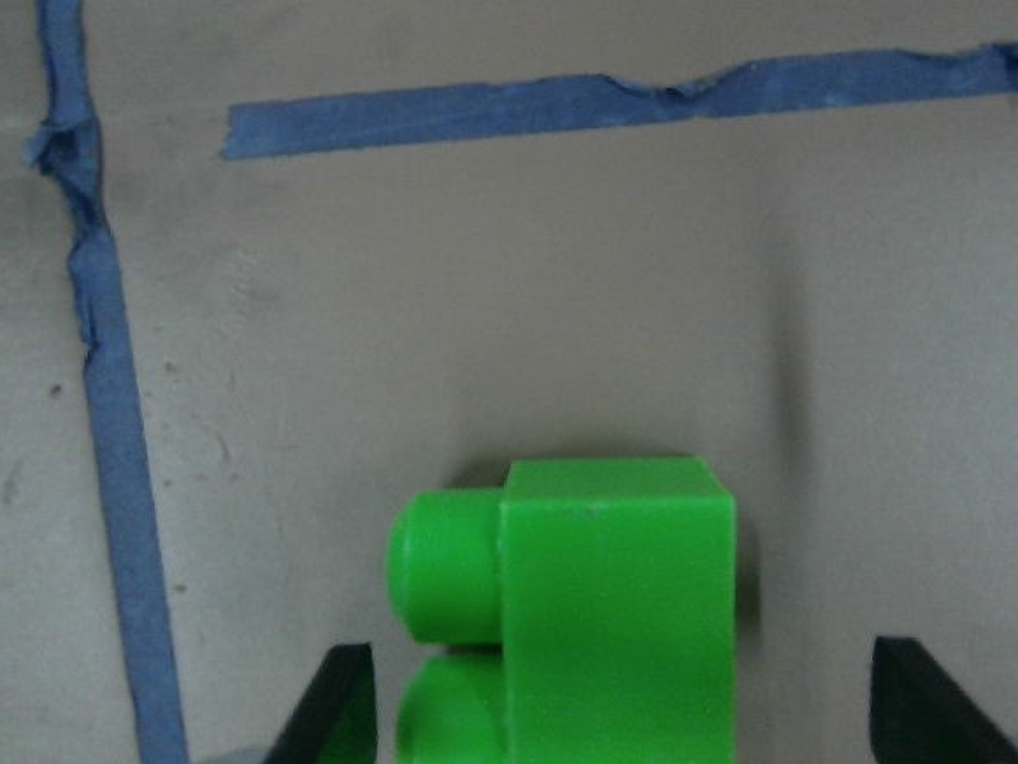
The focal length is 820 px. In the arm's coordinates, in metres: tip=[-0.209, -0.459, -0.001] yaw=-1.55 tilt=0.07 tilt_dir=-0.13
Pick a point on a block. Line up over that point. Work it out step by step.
Block: at (608, 620)
Spot straight below the gripper: (618, 659)
Offset right in the picture: about -0.004 m
Offset up in the picture: about 0.018 m
Picture right, in the arm's axes = (cos(yaw), sin(yaw)) = (cos(-1.55), sin(-1.55)) = (0.021, -1.000)
Picture up, in the arm's axes = (-sin(yaw), cos(yaw)) = (1.000, 0.021)
Move = offset right * picture right + offset up * picture up = -0.004 * (0.021, -1.000) + 0.018 * (1.000, 0.021) = (0.018, 0.004) m
Target = tip + move = (-0.209, -0.459) + (0.018, 0.004) = (-0.191, -0.455) m
Length of the move = sqrt(0.018^2 + 0.004^2) = 0.018 m
Lined up before moving (within 0.02 m)? 0.018 < 0.02, so yes
